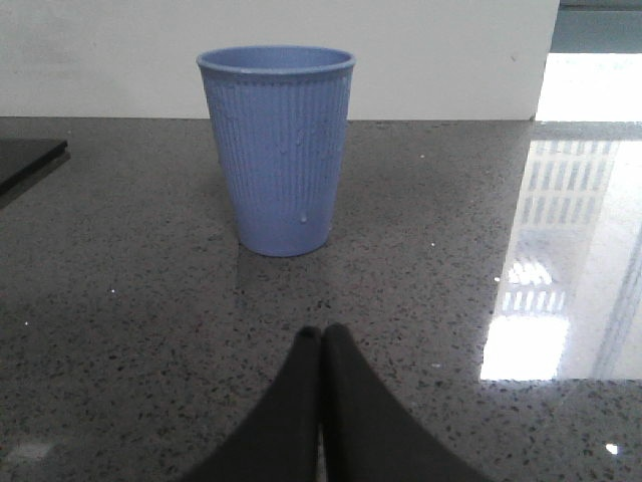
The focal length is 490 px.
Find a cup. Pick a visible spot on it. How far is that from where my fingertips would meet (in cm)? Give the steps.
Where the fingertips would meet: at (327, 364), depth ≈ 11.7 cm
Cup: at (276, 151), depth ≈ 23.1 cm
Ahead = object depth − fingertip depth = 23.1 − 11.7 = 11.4 cm
Right of the fingertips ≈ -2.3 cm
Down from the fingertips ≈ -6.9 cm
Distance = √(ahead² + right² + down²) = √(11.4² + (-2.3)² + (-6.9)²) = 13.5 cm
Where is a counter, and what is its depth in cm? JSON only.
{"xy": [121, 302], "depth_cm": 24.6}
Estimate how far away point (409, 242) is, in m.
0.302
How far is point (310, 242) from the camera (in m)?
0.275
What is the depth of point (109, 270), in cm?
27.2
